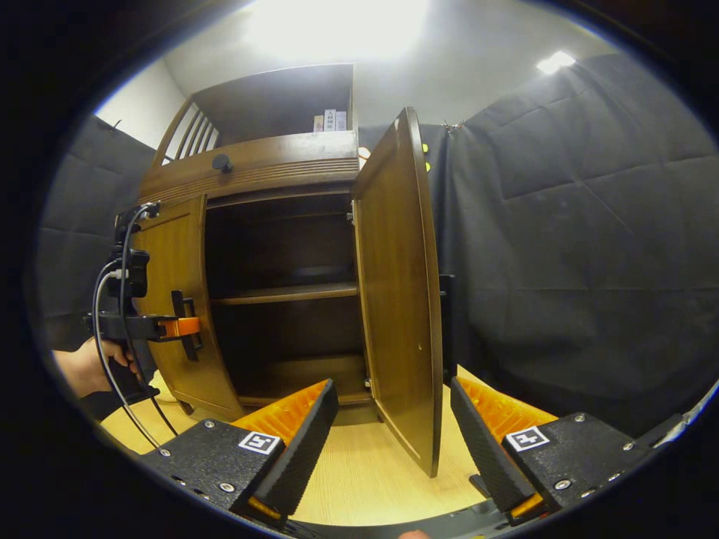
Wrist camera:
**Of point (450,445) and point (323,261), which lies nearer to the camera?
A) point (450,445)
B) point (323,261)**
A

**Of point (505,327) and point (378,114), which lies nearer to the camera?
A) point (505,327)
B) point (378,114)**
A

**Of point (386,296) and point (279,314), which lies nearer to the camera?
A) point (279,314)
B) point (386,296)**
B

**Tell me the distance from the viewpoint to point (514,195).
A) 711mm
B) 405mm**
A

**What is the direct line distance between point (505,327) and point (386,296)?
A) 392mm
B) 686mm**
B

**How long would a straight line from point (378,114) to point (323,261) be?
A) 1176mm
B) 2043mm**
A

